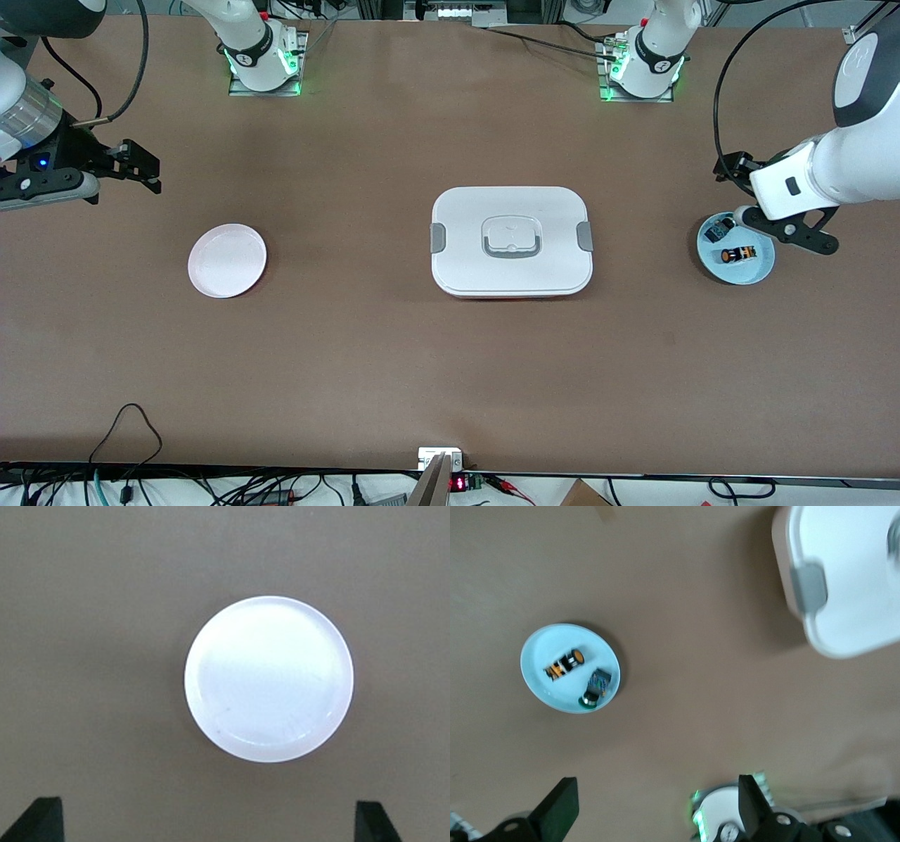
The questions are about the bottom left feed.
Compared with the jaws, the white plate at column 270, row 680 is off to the right.
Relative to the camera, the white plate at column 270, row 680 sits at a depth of 56.2 centimeters.
